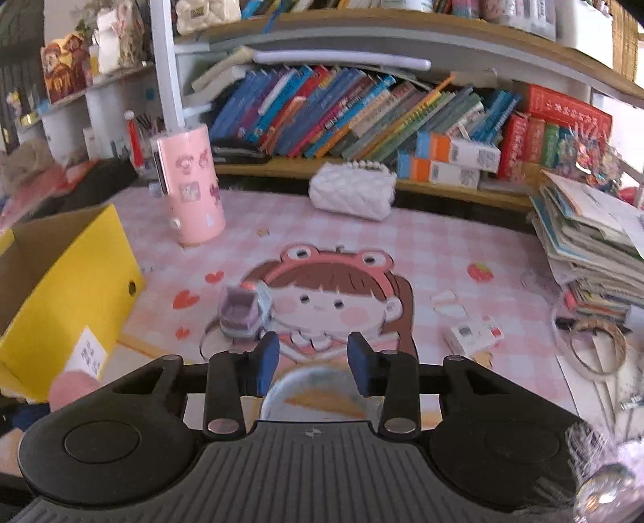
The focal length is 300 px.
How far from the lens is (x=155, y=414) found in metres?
0.055

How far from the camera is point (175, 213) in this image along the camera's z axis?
38.4 centimetres

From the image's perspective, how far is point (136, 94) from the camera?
2.529 ft

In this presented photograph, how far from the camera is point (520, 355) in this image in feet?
0.782

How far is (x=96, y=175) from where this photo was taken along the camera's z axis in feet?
2.014

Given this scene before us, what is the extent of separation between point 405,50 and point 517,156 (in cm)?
29.6

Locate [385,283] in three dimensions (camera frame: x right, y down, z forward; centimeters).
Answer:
(8.6, 1.8, 33.8)

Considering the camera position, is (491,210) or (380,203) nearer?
(380,203)

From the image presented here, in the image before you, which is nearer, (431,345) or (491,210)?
(431,345)

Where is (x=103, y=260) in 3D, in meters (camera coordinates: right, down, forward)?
(-0.216, -0.007, 0.260)

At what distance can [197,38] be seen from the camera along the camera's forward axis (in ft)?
1.327

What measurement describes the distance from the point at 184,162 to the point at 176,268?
0.140 meters

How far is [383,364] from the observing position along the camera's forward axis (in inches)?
3.63

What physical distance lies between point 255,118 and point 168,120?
0.185 metres

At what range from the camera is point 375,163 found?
1.672 feet

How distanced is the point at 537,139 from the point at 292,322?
1.876 feet

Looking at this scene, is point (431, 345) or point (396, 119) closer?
point (431, 345)

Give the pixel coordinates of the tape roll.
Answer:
(318, 386)
